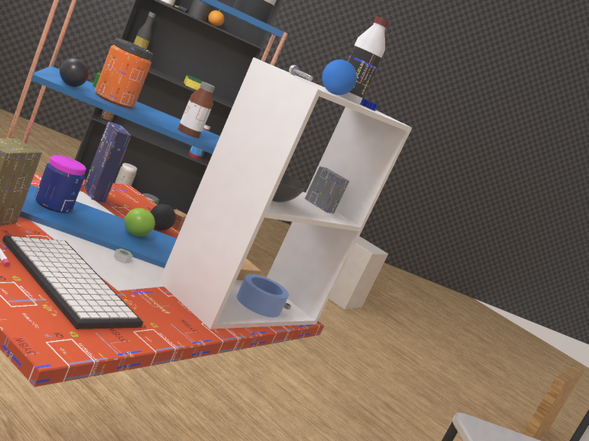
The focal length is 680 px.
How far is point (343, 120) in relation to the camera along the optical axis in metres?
1.557

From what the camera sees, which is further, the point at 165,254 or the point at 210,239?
the point at 165,254

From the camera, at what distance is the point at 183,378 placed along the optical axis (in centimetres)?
243.1

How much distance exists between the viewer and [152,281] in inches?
54.73

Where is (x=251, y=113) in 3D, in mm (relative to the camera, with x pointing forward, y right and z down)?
(1285, -82, -204)

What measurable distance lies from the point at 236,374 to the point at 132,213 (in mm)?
1268

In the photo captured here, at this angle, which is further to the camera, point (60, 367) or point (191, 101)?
point (191, 101)

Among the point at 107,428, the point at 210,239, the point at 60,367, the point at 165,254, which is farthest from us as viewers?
the point at 107,428

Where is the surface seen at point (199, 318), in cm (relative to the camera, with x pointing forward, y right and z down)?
(132.0, -18.5, 19.2)

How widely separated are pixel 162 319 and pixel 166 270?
164 mm

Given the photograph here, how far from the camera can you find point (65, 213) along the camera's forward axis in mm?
1502

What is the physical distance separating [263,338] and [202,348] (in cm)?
19.1

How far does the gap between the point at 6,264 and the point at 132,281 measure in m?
0.253

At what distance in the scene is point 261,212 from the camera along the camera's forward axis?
4.085ft

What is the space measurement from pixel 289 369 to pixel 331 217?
155.1 centimetres

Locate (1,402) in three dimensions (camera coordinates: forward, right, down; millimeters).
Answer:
(1892, -822, 511)

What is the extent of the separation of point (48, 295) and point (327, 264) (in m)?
0.637

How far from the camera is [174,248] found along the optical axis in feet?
4.546

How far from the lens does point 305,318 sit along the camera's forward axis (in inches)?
60.69

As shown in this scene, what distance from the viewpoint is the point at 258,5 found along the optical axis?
1.363 meters

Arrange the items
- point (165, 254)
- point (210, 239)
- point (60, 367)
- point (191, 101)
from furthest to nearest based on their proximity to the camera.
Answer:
point (165, 254)
point (191, 101)
point (210, 239)
point (60, 367)

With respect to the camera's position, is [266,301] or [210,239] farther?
[266,301]

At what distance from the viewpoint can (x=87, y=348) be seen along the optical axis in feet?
3.451
